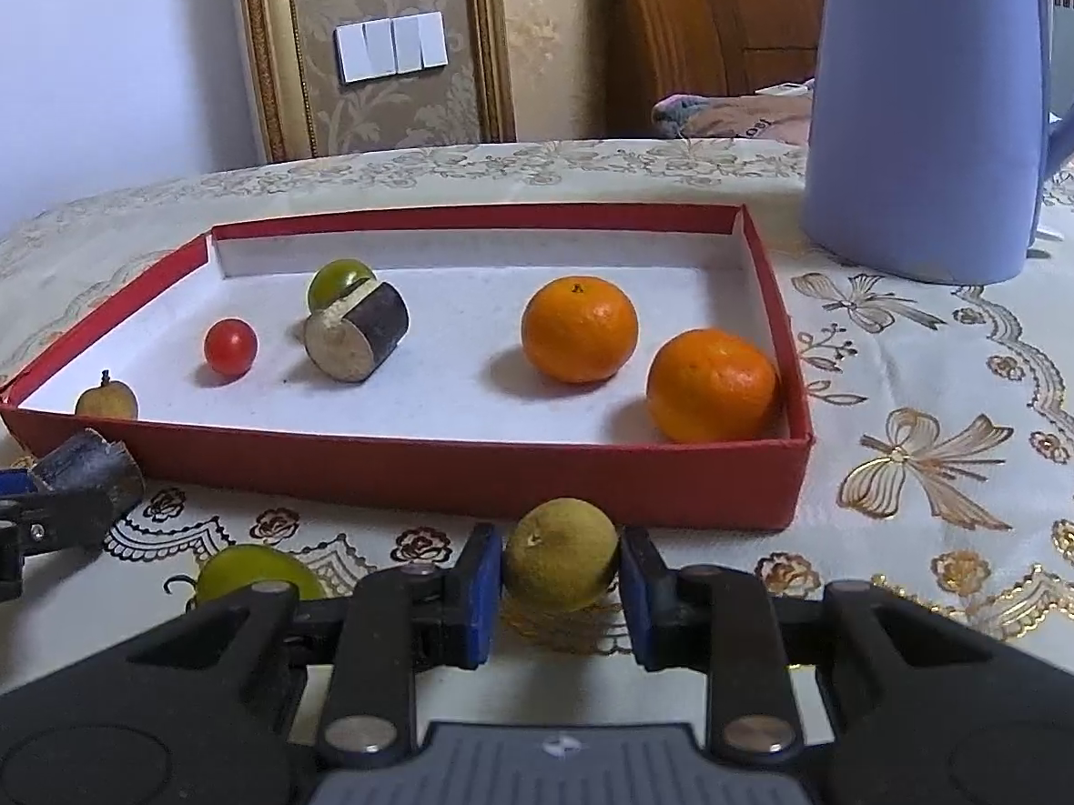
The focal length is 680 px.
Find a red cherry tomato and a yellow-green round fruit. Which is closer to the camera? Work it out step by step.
Red cherry tomato: at (232, 337), depth ≈ 28.1 cm
Yellow-green round fruit: at (561, 551), depth ≈ 13.3 cm
Comparison: 13.3 < 28.1
Answer: yellow-green round fruit
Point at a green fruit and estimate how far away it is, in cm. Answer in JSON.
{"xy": [339, 276], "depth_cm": 30.3}
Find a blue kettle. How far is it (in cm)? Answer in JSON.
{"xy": [935, 153], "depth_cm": 30.5}
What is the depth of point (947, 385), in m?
0.24
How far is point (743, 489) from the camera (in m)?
0.18
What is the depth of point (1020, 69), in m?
0.28
